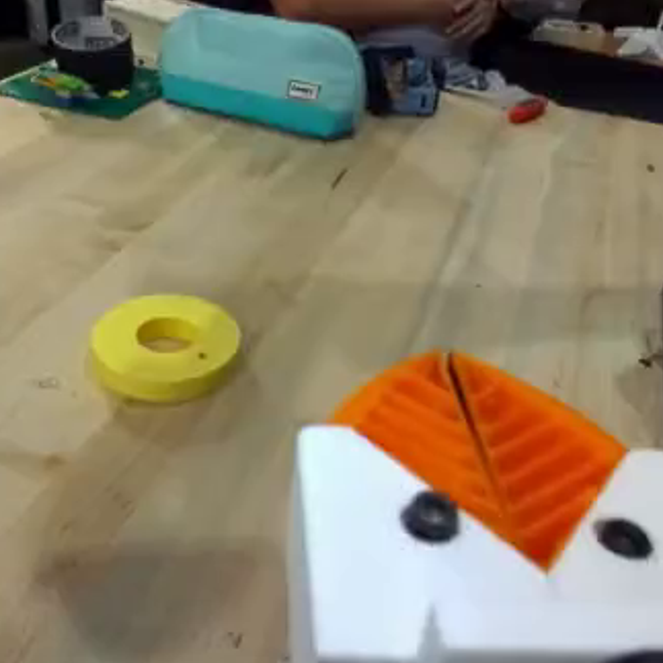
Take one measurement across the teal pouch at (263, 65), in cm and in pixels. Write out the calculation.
Physical size ≈ 10.1 cm
Edges: (251, 119), (275, 20)
Size in the image = √((275 - 251)² + (119 - 20)²) = 102 px
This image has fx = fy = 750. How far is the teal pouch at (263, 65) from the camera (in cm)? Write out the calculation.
Distance from the camera = focal length · physical size / size in the image = 750 · 10.1 / 102 = 74.3 cm
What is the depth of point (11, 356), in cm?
45.2
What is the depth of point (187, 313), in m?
0.47
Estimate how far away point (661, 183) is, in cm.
72.3
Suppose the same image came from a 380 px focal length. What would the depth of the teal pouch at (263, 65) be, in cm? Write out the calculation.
Distance from the camera = focal length · physical size / size in the image = 380 · 10.1 / 102 = 37.6 cm
